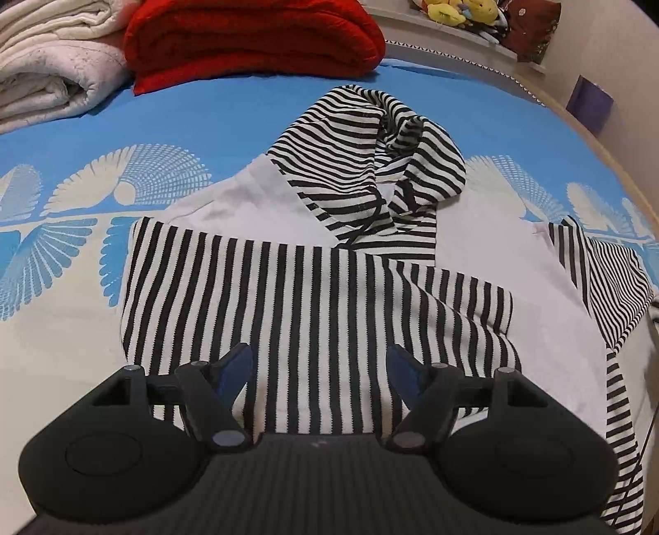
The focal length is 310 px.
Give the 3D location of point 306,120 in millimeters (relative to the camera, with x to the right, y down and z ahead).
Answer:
(-23, -237, 419)

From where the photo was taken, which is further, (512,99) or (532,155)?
(512,99)

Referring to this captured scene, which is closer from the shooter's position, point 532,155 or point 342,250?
point 342,250

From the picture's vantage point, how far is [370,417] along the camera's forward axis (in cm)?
21.2

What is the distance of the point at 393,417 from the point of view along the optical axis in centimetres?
21.2

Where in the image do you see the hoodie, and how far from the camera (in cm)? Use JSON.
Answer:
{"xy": [321, 288], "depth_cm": 27.2}

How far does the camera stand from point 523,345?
256 mm

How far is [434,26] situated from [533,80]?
0.537 metres

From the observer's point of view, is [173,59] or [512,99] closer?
[173,59]

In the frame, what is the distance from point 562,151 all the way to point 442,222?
24.30 inches

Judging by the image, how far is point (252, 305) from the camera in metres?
0.258

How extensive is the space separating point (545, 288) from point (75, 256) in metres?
0.561

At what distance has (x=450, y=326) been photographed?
250 mm

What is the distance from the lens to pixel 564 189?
1.535ft

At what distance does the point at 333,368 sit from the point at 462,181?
283 millimetres

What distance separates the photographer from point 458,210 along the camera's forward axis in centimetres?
36.4

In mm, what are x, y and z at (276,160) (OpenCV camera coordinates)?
(-52, -136, 334)

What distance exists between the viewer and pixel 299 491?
0.149ft
